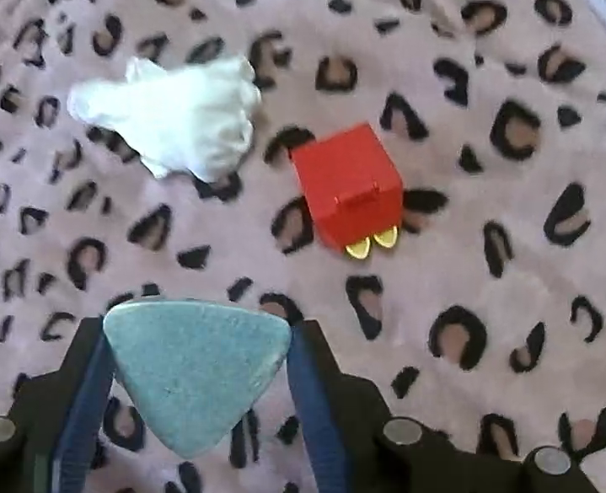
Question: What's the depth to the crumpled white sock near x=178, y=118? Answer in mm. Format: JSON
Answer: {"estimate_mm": 303}

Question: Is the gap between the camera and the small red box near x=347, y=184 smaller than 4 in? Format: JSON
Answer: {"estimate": false}

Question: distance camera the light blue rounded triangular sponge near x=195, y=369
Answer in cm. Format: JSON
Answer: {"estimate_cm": 11.8}

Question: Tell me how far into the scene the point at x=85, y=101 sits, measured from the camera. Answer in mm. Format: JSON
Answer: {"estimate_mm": 323}

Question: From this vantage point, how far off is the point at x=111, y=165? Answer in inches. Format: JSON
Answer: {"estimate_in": 14.0}

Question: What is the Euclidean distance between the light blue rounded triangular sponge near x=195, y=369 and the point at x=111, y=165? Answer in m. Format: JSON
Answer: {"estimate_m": 0.278}

